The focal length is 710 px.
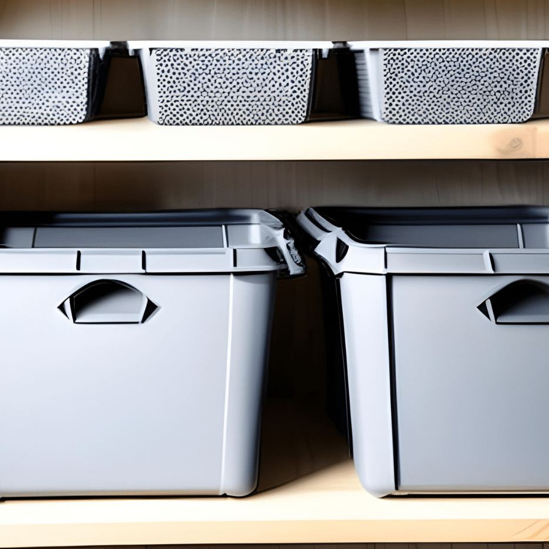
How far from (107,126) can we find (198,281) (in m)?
0.22

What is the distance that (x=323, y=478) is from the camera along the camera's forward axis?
922mm

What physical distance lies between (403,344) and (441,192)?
526mm

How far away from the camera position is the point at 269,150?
79 cm

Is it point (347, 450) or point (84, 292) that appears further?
point (347, 450)

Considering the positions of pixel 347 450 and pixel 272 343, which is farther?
pixel 272 343

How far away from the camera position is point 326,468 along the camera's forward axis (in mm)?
952

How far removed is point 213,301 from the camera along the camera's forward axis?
801 mm

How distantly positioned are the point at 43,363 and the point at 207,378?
0.19 metres

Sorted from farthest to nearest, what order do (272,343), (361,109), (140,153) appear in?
(272,343), (361,109), (140,153)

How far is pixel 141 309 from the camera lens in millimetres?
817

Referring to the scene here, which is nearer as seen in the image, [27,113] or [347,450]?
[27,113]

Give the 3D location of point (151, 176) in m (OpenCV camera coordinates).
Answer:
(-0.21, -0.17, 1.23)

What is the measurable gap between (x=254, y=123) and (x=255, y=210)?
0.28 meters

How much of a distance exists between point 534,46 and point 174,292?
0.52 meters

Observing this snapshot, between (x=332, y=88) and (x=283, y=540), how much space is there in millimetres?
723

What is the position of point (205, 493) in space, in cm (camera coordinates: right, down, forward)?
(-8, 26, 85)

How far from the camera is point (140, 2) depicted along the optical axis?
1.17 meters

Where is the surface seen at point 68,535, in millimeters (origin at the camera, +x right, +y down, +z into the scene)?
(-234, 296, 803)

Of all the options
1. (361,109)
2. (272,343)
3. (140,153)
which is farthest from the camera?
(272,343)

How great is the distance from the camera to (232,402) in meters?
0.82

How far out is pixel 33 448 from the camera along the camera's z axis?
2.69ft

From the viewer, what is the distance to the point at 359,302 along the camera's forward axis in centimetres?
82
